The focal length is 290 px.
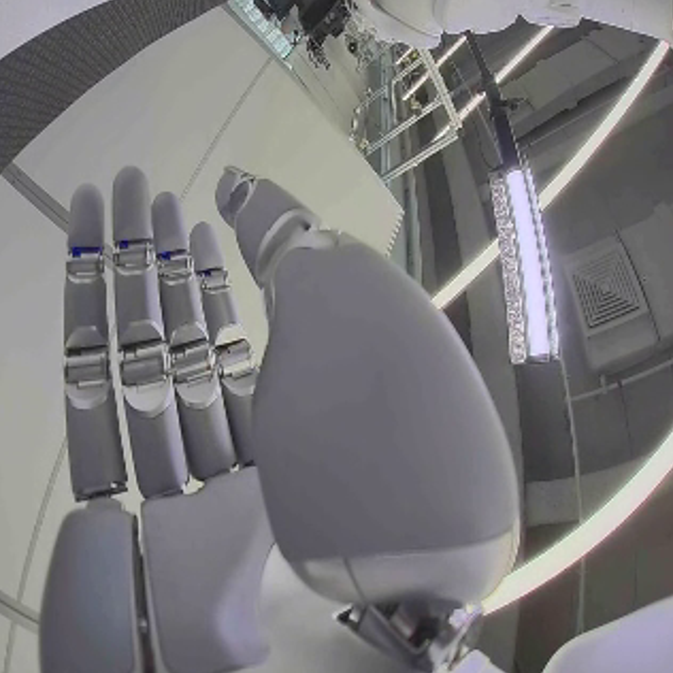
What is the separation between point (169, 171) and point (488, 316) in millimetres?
2725

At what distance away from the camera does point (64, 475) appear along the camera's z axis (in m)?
0.869

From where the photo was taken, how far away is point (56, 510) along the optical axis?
32.41 inches

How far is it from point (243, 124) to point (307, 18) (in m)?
0.994

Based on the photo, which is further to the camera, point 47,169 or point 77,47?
point 47,169

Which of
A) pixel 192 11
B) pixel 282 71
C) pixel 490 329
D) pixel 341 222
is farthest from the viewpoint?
pixel 490 329

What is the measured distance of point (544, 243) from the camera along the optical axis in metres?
0.564

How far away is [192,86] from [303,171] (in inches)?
26.62

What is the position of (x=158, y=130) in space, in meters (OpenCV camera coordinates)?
(-0.799, -0.749, 1.010)

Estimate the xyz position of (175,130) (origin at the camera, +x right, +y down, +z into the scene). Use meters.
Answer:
(-0.735, -0.765, 1.060)

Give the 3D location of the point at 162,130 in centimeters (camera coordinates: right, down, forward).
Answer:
(-78.3, -75.3, 102.2)

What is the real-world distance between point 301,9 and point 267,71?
70.3 centimetres

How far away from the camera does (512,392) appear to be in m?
2.299

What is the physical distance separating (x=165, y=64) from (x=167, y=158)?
1.242 ft

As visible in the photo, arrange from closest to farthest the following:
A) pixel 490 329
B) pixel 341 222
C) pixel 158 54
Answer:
pixel 158 54 < pixel 341 222 < pixel 490 329

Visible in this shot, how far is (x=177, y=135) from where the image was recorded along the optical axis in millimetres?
1074

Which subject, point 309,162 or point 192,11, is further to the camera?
point 309,162

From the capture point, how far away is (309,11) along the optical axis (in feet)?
4.787

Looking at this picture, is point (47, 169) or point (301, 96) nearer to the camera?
point (47, 169)

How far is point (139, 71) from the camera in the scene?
0.863 meters

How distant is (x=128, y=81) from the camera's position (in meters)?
0.848

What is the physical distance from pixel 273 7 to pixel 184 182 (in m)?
1.228

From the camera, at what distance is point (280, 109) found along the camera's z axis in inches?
49.87
